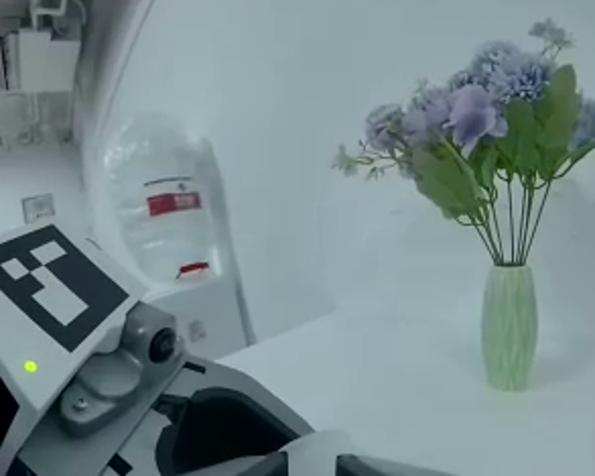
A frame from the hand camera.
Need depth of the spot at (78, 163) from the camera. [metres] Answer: 3.898 m
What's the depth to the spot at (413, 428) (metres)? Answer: 0.233 m
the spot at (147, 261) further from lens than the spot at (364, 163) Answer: Yep
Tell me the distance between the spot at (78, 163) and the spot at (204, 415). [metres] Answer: 4.981 m
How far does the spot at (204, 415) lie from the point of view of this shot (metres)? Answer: 0.144 m
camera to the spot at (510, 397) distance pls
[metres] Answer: 0.239 m
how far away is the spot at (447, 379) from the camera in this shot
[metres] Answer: 0.302 m
